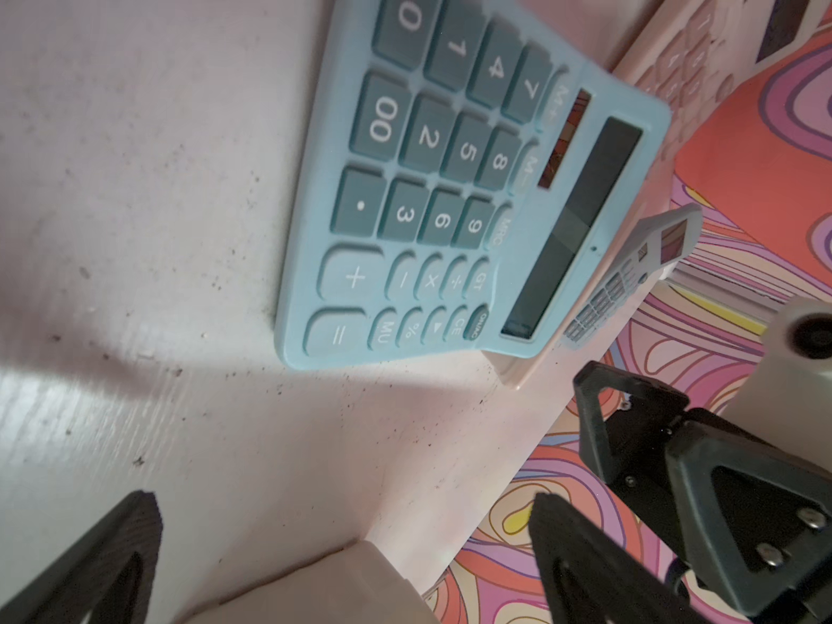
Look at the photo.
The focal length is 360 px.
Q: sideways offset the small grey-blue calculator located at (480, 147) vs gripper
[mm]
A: For the small grey-blue calculator located at (480, 147): 38 millimeters right.
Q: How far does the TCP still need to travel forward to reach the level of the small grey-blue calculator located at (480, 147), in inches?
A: Roughly 2.5 inches.
